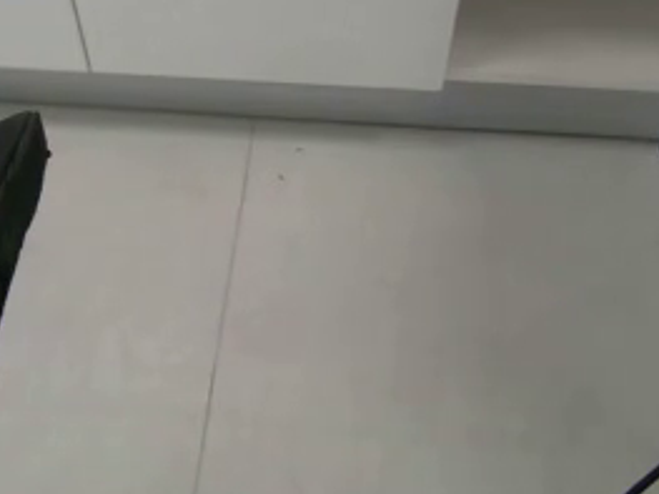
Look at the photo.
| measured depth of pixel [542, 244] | 875 millimetres |
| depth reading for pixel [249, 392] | 770 millimetres |
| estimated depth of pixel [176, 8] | 793 millimetres |
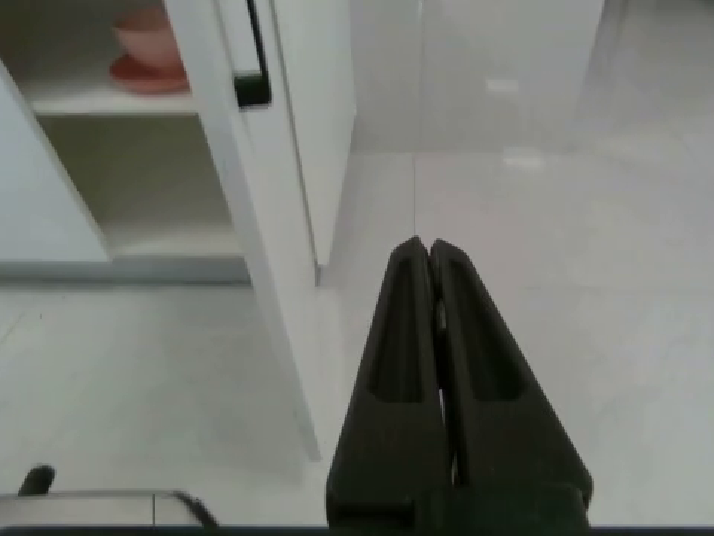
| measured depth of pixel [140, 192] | 987 millimetres |
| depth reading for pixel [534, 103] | 1246 millimetres |
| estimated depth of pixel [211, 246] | 871 millimetres |
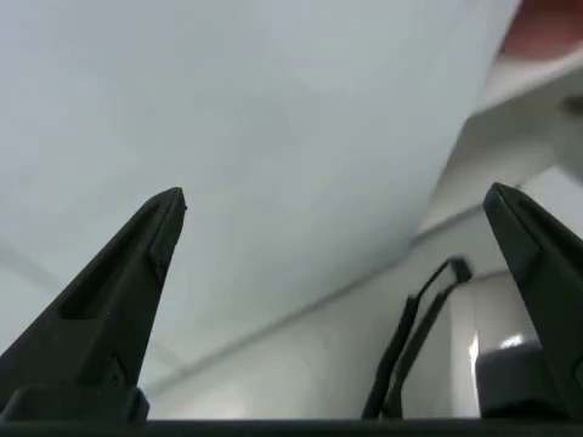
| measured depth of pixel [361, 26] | 203 millimetres |
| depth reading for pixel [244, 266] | 367 millimetres |
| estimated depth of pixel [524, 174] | 685 millimetres |
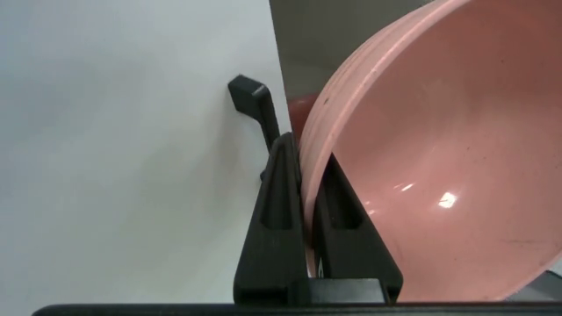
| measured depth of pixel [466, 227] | 164 millimetres |
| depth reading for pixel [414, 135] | 159 millimetres |
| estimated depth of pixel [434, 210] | 169 millimetres |
